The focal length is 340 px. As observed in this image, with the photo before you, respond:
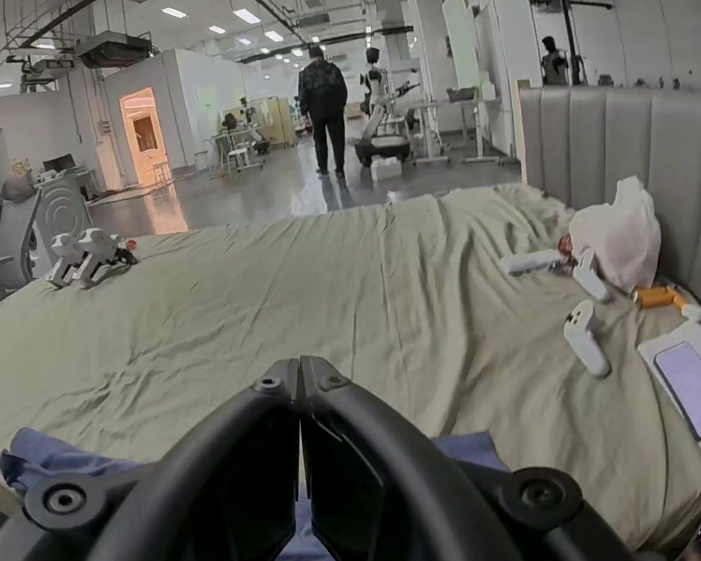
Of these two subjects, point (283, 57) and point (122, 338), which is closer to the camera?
point (122, 338)

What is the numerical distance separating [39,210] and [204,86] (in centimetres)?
596.5

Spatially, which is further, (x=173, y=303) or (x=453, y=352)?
(x=173, y=303)

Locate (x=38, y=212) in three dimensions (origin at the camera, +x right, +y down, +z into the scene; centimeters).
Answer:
(-249.2, -42.2, 185.7)

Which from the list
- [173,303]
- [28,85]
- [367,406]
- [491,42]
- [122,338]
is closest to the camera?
[367,406]

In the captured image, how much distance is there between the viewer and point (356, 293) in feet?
2.27

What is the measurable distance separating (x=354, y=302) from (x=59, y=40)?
28.659ft

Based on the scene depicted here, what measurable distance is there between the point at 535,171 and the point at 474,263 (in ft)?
1.84

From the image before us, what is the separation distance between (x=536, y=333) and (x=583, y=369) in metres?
0.10

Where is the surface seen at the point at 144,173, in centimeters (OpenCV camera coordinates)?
(-471.0, -231.5, 638.1)

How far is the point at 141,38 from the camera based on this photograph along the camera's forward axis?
4922mm

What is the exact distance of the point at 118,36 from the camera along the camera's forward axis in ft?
14.08

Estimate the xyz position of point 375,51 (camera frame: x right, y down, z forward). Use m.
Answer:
(0.394, -2.809, 3.506)

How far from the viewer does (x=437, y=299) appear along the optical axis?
62.9cm

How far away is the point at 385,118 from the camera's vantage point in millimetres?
4151

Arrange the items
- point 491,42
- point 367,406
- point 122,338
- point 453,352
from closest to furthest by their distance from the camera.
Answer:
point 367,406 → point 453,352 → point 122,338 → point 491,42

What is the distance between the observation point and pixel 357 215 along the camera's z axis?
1.10 meters

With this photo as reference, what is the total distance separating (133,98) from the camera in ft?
18.81

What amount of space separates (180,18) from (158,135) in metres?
3.00

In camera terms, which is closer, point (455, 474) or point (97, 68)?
point (455, 474)

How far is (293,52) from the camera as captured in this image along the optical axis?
6.48 meters

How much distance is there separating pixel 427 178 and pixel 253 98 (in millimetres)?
5593

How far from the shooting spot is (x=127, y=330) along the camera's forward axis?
64.3cm
